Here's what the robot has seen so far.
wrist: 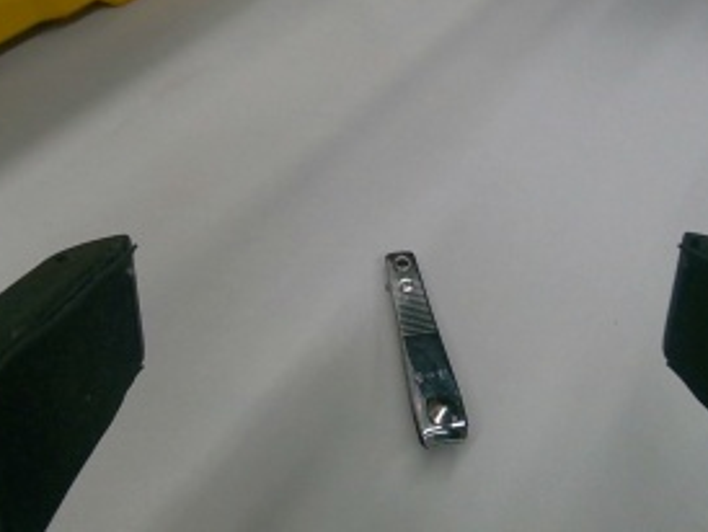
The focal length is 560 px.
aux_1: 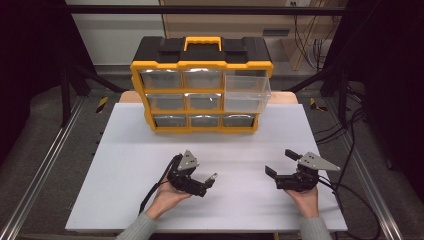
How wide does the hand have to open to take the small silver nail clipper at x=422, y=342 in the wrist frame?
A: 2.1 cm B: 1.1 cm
B

